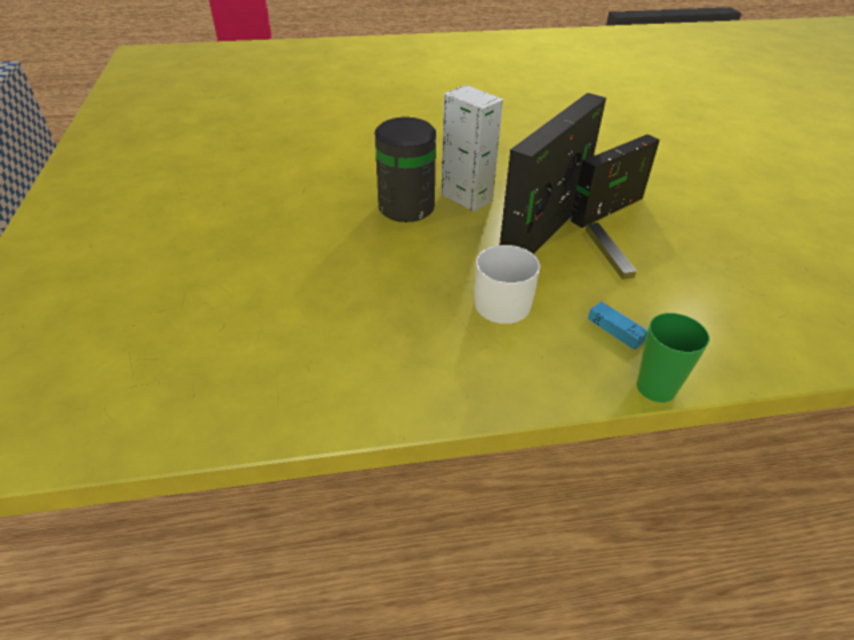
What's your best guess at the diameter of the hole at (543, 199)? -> About 3.7 centimetres.
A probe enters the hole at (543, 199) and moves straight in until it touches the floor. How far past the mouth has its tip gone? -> About 0.5 centimetres.
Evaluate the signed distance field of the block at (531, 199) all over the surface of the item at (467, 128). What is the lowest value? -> About 7.6 centimetres.
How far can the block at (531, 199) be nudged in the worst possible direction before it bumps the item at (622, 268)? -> About 2.8 centimetres.
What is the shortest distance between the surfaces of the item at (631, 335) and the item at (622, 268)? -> About 6.7 centimetres.
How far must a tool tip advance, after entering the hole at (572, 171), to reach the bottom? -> About 0.6 centimetres.
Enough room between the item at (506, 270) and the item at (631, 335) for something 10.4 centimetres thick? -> No.
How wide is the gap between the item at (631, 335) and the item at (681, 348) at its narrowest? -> About 2.9 centimetres.
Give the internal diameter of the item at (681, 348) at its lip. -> About 4.8 centimetres.
